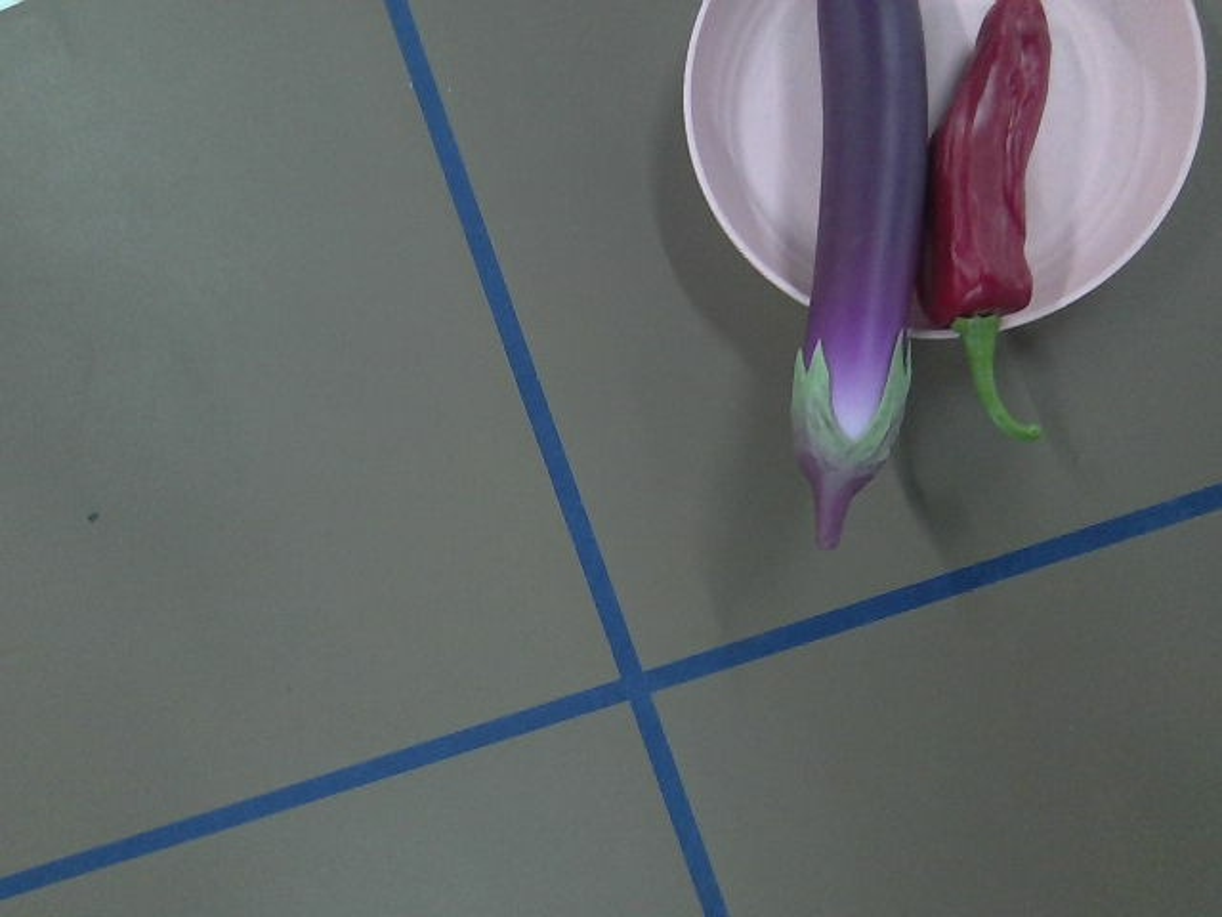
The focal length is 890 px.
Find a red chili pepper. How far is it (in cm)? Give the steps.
Position in the image: (978, 272)
Opposite edges: (928, 216), (1024, 219)
Apparent size = √((1024 - 928)² + (219 - 216)²) = 96 px
Physical size ≈ 3.6 cm
Depth = focal length × physical size / apparent size = 890 × 3.6 / 96 = 33.4 cm
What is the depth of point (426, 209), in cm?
40.1
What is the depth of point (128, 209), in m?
0.417
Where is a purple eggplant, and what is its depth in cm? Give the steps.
Position in the image: (850, 371)
Opposite edges: (814, 270), (915, 277)
Apparent size = √((915 - 814)² + (277 - 270)²) = 101 px
Physical size ≈ 3.6 cm
Depth = focal length × physical size / apparent size = 890 × 3.6 / 101 = 31.7 cm
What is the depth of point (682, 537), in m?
0.388
